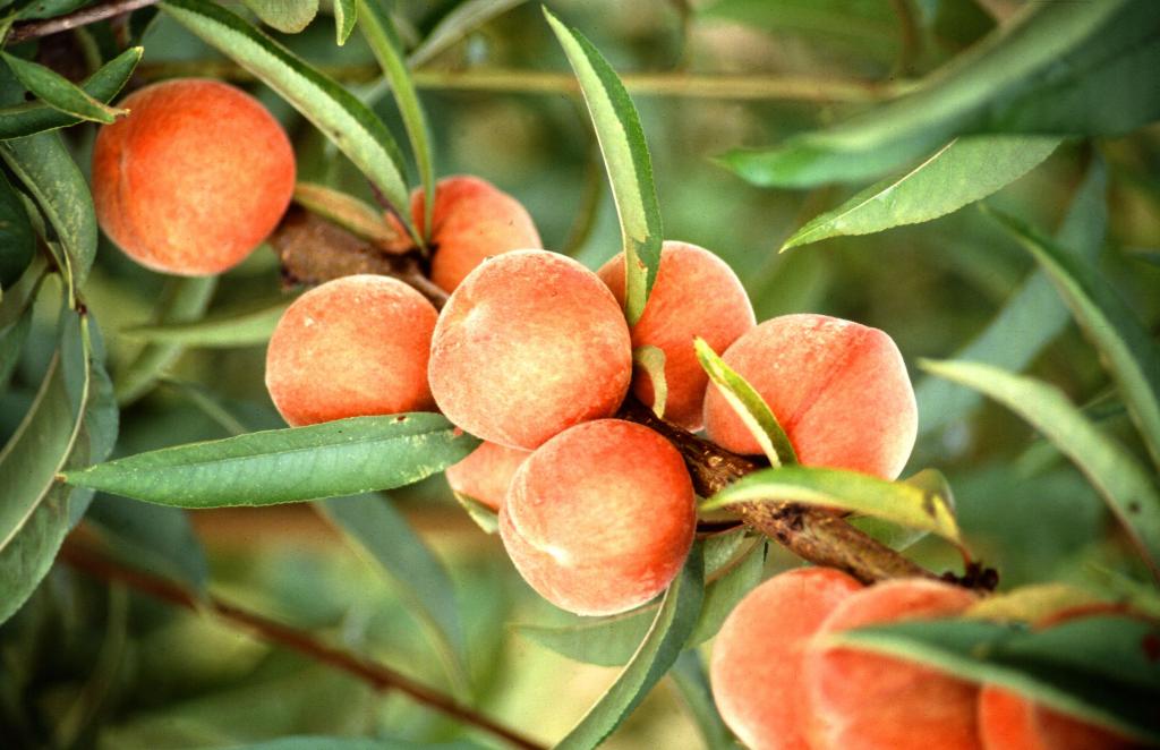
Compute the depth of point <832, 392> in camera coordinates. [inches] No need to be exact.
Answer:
18
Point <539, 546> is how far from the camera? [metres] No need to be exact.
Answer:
0.46
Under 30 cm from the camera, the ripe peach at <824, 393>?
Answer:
no
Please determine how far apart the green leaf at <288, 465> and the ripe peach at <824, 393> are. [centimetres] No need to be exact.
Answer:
16
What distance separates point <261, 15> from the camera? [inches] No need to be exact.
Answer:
20
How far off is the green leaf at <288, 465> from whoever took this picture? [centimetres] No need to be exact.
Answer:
48
